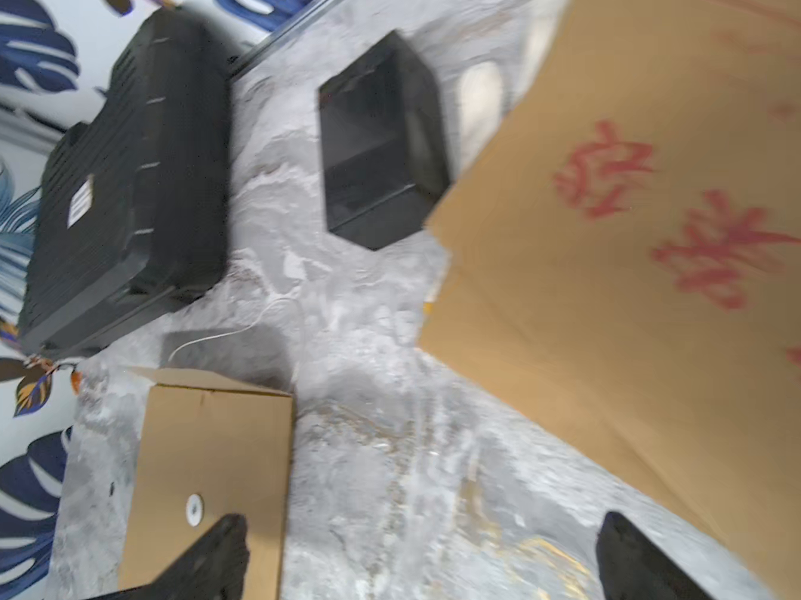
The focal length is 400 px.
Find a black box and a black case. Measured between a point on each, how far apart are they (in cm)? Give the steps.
Black box: at (379, 139), depth ≈ 23.3 cm
Black case: at (130, 188), depth ≈ 36.2 cm
Difference across the image ≈ 24.0 cm
Depth difference = 36.2 − 23.3 = 12.9 cm
Distance = √(difference across the image² + depth difference²) = √(24.0² + 12.9²) = 27.2 cm
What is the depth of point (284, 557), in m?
0.28
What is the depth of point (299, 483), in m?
0.29
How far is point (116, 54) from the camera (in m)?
0.50
